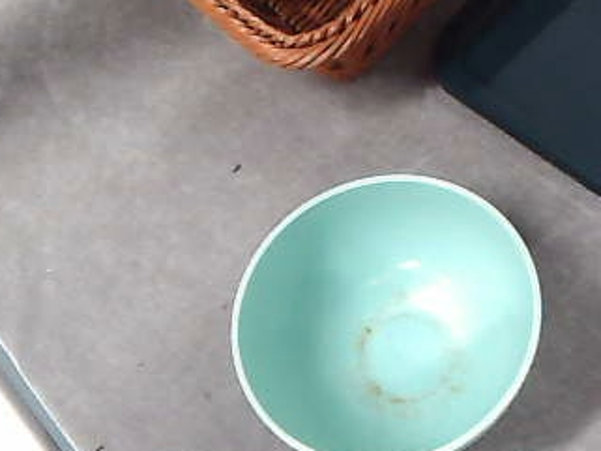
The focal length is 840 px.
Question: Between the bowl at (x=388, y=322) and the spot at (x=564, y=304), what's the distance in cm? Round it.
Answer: 7 cm

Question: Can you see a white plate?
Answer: no

